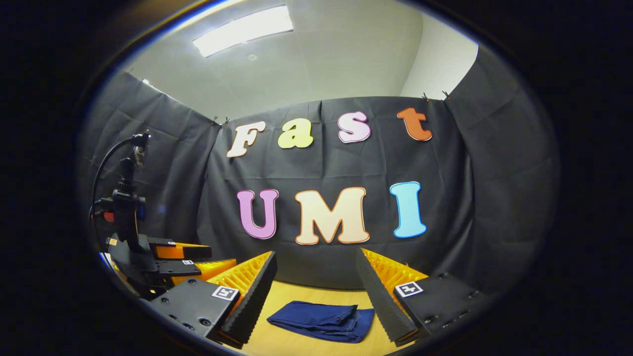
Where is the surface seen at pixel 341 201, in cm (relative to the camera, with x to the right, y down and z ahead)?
(12.2, 11.3, 76.9)

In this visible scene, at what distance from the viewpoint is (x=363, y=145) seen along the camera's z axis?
2.848 ft

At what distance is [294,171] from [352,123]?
51.6 cm

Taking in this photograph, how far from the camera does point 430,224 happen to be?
1.934 feet

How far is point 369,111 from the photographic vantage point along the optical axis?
95.2cm

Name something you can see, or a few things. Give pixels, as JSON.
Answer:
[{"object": "ceiling light", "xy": [242, 30]}, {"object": "cabled mount", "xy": [123, 207]}]

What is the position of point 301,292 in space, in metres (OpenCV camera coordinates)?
(-0.086, 0.703, 0.679)

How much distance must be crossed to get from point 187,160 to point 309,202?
1.005 metres

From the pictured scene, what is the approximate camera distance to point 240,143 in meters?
1.102

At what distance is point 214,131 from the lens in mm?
1165

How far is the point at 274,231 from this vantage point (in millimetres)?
813

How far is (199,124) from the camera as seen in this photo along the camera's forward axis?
1014 mm

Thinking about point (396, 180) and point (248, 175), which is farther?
point (248, 175)

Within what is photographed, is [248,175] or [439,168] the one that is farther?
[248,175]

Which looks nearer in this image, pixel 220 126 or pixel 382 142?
pixel 382 142

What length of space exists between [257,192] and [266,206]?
131 millimetres

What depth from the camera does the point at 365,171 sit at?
0.803 metres

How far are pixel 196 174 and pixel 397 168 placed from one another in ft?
4.542
